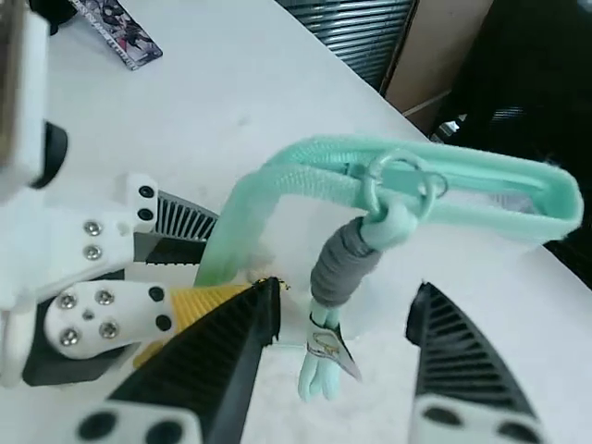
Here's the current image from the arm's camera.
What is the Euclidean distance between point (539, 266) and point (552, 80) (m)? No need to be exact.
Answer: Around 0.23 meters.
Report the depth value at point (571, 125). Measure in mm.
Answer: Around 526 millimeters.
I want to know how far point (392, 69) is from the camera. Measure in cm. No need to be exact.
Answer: Roughly 117 centimeters.
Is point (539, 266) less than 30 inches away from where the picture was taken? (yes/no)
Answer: Yes
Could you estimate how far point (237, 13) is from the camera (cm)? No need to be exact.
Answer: Point (237, 13) sits about 57 centimeters away.
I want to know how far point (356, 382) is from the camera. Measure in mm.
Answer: 319 millimeters.
